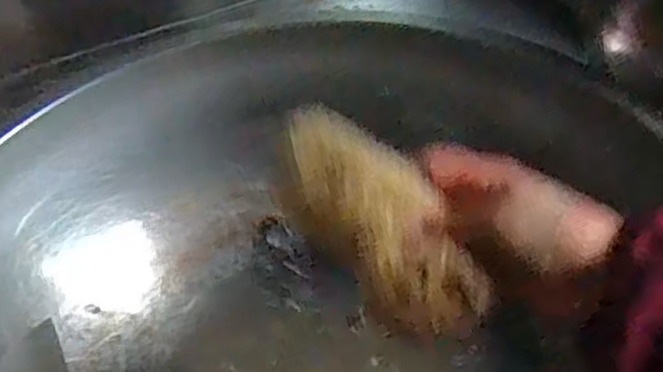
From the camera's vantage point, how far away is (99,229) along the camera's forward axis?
91.9 centimetres

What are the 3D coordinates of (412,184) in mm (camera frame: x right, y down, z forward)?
(44, -1, 382)

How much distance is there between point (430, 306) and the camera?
1.183 feet

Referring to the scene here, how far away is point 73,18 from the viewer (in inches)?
46.89

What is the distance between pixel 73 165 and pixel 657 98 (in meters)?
0.70

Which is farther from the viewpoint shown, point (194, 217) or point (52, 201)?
point (194, 217)

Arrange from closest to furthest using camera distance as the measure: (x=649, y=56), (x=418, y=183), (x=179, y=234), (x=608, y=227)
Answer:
1. (x=608, y=227)
2. (x=418, y=183)
3. (x=649, y=56)
4. (x=179, y=234)

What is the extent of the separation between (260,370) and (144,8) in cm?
70.7

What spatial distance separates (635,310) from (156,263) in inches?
28.02

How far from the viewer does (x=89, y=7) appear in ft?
3.93

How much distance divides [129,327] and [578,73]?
63.1cm

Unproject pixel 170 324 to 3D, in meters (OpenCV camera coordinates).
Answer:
(-0.207, 0.178, 0.902)

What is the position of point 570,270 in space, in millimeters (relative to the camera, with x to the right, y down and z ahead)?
(115, 41, 338)

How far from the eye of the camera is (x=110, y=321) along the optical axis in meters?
0.88

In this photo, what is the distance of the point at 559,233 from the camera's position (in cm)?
34.4

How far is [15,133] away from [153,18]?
0.48 m

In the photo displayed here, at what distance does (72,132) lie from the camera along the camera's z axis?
90.6 cm

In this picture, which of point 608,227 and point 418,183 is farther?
point 418,183

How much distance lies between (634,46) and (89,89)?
0.67 meters

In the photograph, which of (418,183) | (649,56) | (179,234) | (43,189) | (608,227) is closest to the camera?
(608,227)

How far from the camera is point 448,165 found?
388 mm

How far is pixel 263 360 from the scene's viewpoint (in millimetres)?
870

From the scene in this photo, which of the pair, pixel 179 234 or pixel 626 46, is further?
pixel 179 234
